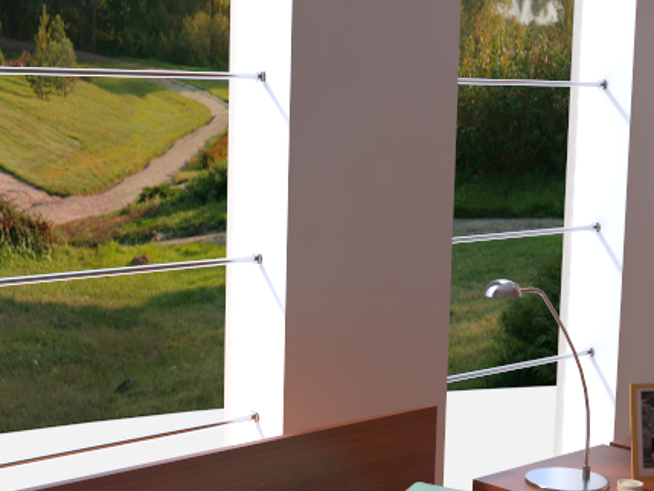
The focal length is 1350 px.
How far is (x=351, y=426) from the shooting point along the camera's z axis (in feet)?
8.39

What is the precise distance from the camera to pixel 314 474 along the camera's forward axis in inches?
98.5

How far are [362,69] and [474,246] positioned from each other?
277cm

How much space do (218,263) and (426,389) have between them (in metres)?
0.64

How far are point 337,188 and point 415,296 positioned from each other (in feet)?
1.16

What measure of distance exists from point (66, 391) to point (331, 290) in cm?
221

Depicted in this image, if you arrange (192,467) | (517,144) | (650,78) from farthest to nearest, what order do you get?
(517,144) → (650,78) → (192,467)

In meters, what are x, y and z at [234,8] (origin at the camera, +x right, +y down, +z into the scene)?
(-0.19, -0.49, 2.81)

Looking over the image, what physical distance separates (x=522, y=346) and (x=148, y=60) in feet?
6.52

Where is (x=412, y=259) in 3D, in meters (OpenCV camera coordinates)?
(0.19, 0.03, 3.01)

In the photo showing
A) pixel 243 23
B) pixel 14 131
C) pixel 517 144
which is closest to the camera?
pixel 243 23

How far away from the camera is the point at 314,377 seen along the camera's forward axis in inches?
112

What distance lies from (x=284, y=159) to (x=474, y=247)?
9.50ft

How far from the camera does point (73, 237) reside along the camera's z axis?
4752 mm

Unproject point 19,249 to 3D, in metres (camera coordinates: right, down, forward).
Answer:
(-1.07, 0.01, 4.64)

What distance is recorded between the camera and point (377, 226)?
9.58ft

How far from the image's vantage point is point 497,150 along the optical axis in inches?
217

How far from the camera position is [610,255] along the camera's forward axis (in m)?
3.61

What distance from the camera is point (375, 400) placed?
2973 millimetres

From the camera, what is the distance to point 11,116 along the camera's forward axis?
457cm

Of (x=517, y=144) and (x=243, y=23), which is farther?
(x=517, y=144)

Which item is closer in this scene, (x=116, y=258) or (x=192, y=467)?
(x=192, y=467)

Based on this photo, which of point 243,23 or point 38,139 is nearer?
point 243,23
